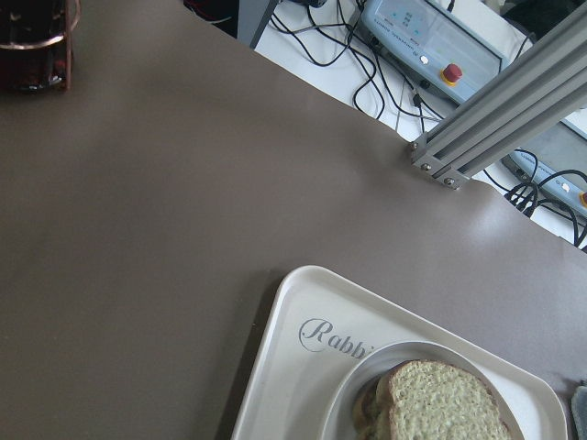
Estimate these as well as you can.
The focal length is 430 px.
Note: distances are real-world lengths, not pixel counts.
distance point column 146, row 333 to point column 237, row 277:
7.5 centimeters
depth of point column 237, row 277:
31.7 centimeters
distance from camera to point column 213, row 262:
31.4 centimeters
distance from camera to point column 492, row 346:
40.4 centimeters
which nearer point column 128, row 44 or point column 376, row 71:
Point column 128, row 44
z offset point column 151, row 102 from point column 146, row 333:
7.3 centimeters
